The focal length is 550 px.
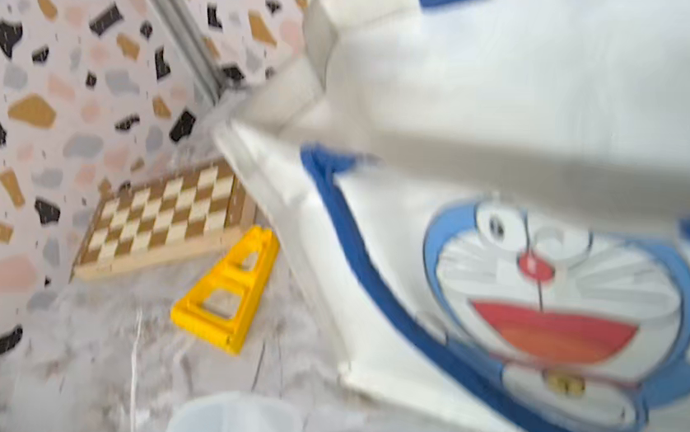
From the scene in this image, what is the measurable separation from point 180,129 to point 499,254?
0.681 metres

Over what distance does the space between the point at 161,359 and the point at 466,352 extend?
321 millimetres

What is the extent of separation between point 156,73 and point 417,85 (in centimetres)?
53.5

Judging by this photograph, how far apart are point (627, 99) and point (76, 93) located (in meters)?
0.638

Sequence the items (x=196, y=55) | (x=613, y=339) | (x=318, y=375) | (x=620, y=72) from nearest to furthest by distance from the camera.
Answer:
(x=613, y=339) → (x=620, y=72) → (x=318, y=375) → (x=196, y=55)

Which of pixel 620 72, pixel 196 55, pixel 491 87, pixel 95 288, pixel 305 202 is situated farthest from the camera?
pixel 196 55

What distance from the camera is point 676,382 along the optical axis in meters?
0.282

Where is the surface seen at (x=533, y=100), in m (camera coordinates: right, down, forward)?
(0.112, -0.067, 0.387)

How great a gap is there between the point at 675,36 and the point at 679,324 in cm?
15.2

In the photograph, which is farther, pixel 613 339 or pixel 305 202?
pixel 305 202

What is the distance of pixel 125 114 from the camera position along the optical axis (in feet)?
2.545

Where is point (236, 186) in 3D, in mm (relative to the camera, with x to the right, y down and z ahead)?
(-127, -31, 617)

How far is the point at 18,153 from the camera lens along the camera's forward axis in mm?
660

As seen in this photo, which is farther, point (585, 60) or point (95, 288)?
point (95, 288)

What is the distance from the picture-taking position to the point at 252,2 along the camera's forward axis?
72.5 centimetres

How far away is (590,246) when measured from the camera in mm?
258

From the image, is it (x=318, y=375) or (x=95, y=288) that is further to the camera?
(x=95, y=288)

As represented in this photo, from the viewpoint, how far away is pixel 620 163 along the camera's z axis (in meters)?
0.397

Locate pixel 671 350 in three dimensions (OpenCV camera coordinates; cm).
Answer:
(13.4, 5.5, 27.2)

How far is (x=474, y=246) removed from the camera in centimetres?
28.6

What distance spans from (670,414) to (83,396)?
0.491 metres

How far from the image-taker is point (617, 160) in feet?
1.300

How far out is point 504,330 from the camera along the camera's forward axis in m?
0.314
